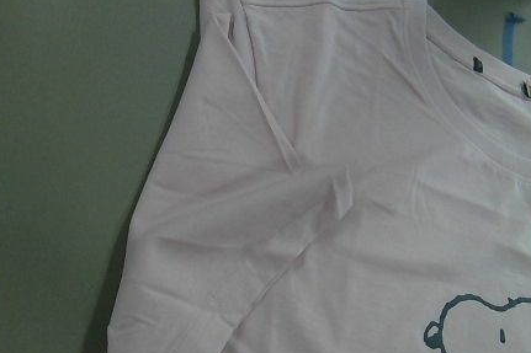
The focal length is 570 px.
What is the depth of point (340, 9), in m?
0.373
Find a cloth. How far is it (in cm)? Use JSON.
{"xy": [376, 324], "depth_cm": 32.5}
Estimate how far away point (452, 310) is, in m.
0.349
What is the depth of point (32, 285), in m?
0.260
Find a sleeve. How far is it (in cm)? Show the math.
Location: (231, 207)
Opposite edges: (139, 202), (292, 259)
Span in the image = √((292 - 139)² + (259 - 202)²) = 163 px
True span ≈ 8.8 cm
Distance = focal length · true span / span in the image = 570 · 8.8 / 163 = 30.8 cm
